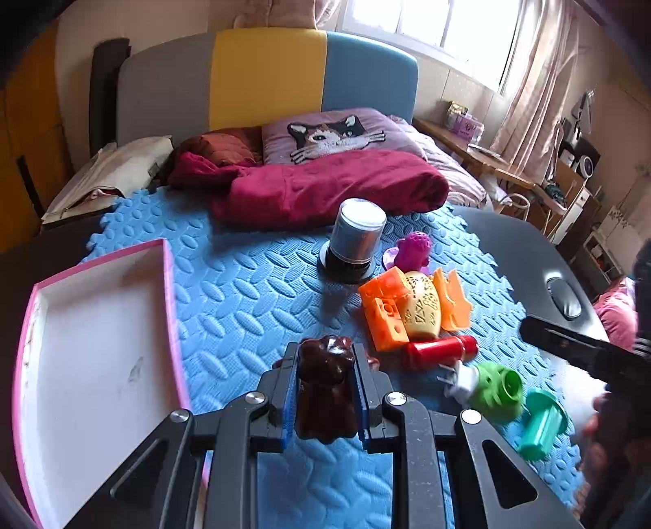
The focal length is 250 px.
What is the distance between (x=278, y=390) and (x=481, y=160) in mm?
1039

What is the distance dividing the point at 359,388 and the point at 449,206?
422 mm

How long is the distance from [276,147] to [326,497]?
0.71 meters

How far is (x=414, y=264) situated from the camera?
24.1 cm

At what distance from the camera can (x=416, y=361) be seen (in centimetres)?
17.4

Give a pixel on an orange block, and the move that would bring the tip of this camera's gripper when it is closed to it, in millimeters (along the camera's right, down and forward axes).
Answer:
(382,313), offset (46, -12, 58)

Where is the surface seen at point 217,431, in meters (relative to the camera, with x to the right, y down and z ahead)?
(-0.033, 0.045, 0.062)

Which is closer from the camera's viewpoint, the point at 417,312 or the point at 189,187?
the point at 417,312

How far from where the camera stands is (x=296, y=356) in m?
0.11

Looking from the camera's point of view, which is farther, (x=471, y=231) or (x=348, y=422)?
(x=471, y=231)

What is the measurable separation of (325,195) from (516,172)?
124.0 cm

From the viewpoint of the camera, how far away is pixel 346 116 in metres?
0.62

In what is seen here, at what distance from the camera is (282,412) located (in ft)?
0.24

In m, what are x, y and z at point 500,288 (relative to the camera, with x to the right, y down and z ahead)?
(0.240, 0.005, 0.278)

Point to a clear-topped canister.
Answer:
[356,238]

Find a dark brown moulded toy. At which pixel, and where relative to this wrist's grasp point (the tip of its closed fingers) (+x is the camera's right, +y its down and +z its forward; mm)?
(325,391), offset (1, 12, -28)

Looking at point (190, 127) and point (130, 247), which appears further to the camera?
point (190, 127)

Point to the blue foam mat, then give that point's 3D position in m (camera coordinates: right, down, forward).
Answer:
(244, 293), at (-0.069, 0.008, 0.210)

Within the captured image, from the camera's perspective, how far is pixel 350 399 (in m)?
0.10

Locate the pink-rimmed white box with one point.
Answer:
(93, 346)

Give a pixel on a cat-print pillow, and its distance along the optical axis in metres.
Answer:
(333, 134), 0.581 metres

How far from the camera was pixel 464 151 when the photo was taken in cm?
76.3

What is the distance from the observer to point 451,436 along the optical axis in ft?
0.20
